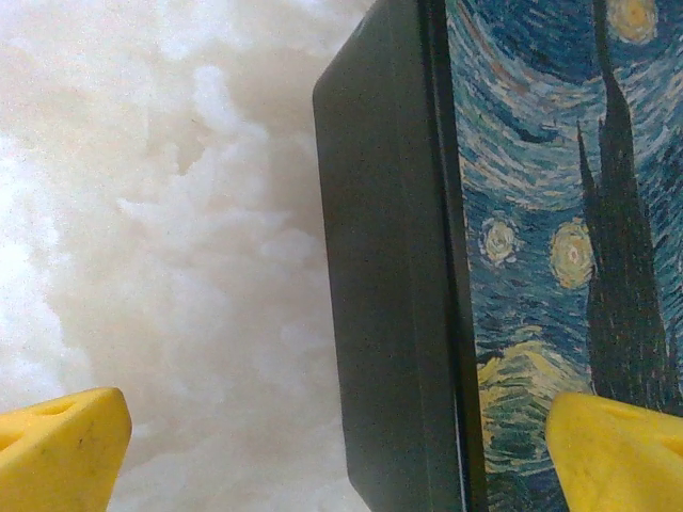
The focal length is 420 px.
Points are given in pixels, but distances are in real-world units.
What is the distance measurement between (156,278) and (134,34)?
0.281 feet

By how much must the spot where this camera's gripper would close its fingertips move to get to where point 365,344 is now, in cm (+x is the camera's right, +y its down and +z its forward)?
(0.9, -0.8, 3.8)

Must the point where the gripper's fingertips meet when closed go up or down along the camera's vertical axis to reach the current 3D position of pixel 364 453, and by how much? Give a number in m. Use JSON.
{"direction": "down", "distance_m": 0.033}

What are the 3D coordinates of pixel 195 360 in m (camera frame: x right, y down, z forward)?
(-0.050, 0.036, 0.151)

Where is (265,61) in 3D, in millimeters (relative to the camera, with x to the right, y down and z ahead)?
(-26, -76, 159)

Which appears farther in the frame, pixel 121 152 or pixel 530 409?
pixel 121 152

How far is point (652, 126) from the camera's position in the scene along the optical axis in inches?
4.04

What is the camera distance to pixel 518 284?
0.288 feet

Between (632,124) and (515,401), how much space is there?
0.072m

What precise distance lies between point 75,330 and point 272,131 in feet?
0.322

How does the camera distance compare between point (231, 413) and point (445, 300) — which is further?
point (231, 413)

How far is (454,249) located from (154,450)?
0.422ft

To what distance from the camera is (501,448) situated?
0.286 ft

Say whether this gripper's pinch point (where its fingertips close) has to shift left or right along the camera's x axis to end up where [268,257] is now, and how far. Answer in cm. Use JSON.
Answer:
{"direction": "left", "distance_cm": 2.6}

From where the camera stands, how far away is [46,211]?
136 mm

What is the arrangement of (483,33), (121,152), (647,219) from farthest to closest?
1. (121,152)
2. (647,219)
3. (483,33)

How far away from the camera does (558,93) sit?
0.092 metres

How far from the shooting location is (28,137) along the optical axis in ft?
0.442

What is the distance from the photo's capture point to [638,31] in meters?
0.101

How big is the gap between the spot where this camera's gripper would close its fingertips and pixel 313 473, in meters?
0.088

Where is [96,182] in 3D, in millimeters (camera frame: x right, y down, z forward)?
(-81, -26, 141)

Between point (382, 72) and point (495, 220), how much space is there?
44 millimetres

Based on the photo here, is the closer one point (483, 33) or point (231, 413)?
point (483, 33)

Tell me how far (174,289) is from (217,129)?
0.198ft

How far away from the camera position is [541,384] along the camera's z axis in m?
0.091

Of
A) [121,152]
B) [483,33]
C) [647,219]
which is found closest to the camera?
[483,33]

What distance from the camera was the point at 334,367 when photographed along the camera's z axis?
16.8 cm
